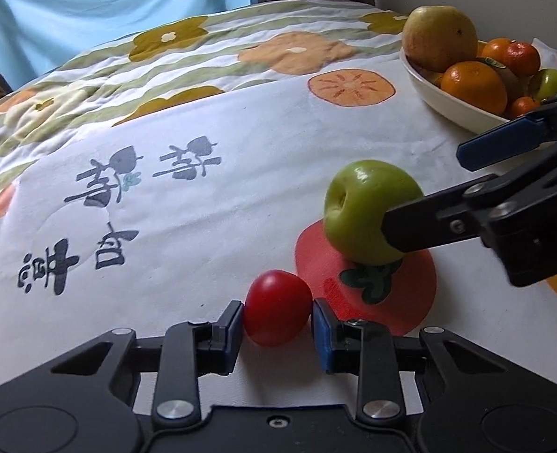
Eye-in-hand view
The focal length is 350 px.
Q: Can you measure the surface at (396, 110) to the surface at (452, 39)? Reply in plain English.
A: The distance is about 8.3 centimetres.
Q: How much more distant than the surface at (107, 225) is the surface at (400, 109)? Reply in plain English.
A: The surface at (400, 109) is farther by 6.2 centimetres.
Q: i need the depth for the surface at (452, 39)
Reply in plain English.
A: The surface at (452, 39) sits about 23.7 centimetres away.
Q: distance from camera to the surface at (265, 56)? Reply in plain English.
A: Close to 79.3 centimetres.
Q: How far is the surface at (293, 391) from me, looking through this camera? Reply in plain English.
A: Looks like 14.5 centimetres.
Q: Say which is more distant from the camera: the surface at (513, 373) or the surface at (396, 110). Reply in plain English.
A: The surface at (396, 110) lies farther out.
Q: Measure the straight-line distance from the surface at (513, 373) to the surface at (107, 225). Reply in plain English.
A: My estimate is 23.7 centimetres.
